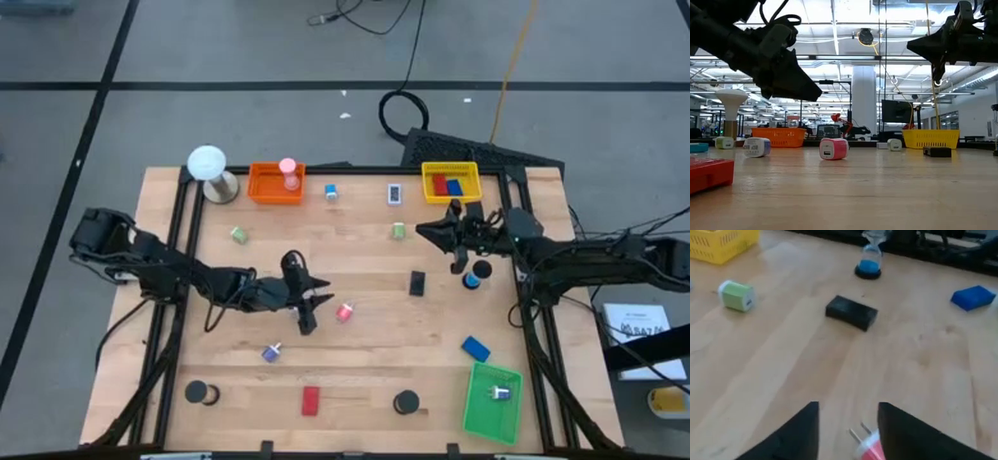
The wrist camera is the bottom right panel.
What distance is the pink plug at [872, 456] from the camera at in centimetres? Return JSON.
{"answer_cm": 17.4}
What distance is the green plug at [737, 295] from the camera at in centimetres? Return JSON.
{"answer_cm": 30.1}
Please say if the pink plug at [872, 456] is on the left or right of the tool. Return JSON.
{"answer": "right"}
